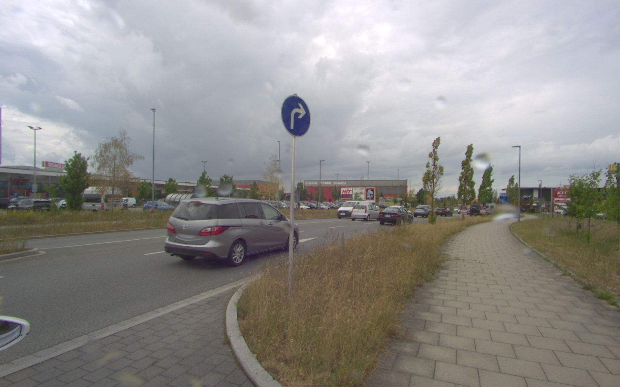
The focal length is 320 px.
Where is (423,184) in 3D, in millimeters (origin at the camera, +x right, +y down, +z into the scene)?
(7317, -909, 20528)

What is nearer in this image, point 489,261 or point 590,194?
point 489,261

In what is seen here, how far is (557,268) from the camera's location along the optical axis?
7.20 m

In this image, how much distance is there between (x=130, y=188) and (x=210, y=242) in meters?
19.8

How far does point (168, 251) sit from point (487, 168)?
40769 mm

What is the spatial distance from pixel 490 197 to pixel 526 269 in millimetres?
35626

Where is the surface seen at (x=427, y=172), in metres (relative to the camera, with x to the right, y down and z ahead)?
(7.41, -1.62, 20.01)

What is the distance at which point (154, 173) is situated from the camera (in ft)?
106

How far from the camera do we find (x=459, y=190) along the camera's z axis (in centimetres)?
3047

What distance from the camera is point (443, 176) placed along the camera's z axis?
2003 centimetres

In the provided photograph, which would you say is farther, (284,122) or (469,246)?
(469,246)

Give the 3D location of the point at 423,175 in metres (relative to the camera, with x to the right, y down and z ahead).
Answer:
(7.23, -1.49, 20.26)

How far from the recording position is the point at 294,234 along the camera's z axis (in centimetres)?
1018

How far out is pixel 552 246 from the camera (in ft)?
38.7

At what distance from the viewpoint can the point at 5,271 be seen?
636cm

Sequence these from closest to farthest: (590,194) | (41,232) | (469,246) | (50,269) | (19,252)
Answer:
(50,269) → (19,252) → (469,246) → (41,232) → (590,194)

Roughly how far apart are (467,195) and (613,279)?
2542 centimetres

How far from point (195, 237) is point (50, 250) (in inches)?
200

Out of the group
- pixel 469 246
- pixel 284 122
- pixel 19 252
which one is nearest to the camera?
pixel 284 122

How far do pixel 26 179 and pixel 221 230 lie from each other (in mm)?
73248

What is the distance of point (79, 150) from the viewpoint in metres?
26.1

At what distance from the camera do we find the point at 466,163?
30.6 m

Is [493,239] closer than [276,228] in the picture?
No
